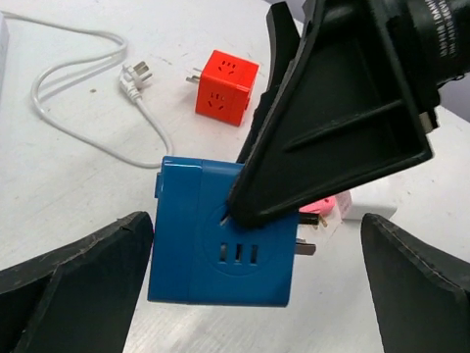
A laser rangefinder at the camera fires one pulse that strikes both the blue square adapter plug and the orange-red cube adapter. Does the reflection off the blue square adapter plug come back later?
no
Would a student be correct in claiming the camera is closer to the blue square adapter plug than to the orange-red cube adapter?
yes
